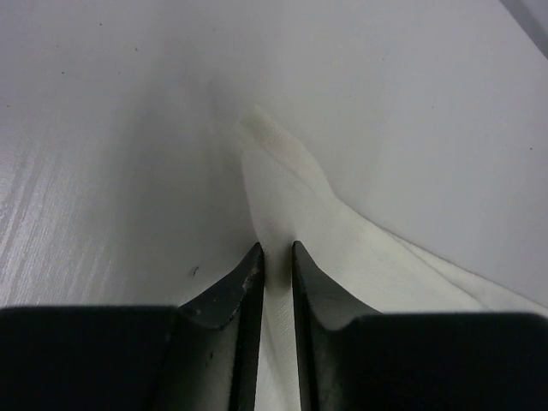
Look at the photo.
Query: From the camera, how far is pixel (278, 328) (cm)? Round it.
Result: Roughly 16 cm from the viewpoint.
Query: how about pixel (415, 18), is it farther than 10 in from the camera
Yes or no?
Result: no
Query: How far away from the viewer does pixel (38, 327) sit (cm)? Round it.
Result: 3 cm or so.
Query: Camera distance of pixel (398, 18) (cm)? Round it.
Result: I'd say 17 cm.
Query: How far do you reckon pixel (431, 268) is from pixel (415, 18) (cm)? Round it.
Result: About 15 cm.
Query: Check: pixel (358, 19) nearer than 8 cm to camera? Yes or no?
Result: no
